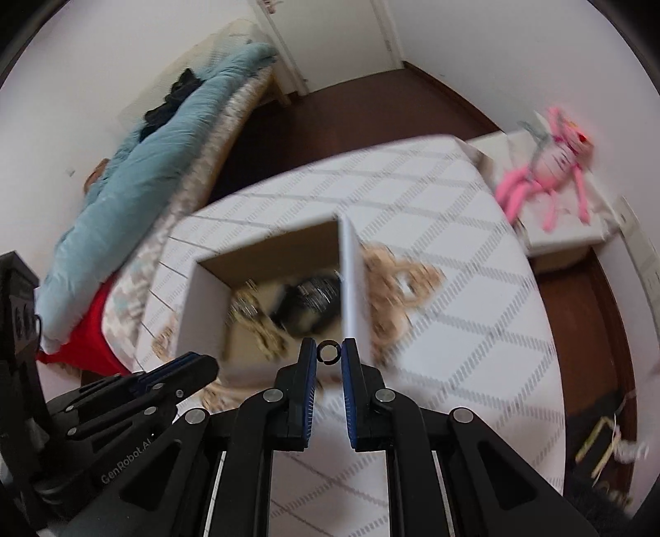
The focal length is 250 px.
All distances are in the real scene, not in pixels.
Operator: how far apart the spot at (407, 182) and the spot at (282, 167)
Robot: 1.097 m.
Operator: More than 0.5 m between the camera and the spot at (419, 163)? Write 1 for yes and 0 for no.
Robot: 0
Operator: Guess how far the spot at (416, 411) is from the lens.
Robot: 0.067 m.
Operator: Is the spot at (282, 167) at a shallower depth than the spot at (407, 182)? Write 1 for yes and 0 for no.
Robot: 0
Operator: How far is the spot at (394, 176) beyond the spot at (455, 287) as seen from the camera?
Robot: 0.092 m.
